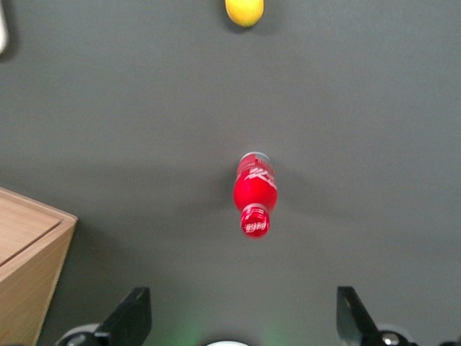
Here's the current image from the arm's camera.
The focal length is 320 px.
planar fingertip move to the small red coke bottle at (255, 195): 0.4 cm right, then 1.9 cm up
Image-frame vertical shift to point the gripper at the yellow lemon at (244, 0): up
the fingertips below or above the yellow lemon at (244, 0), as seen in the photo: below
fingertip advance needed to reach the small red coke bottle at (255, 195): 17.6 cm
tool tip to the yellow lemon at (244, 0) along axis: 22.8 cm
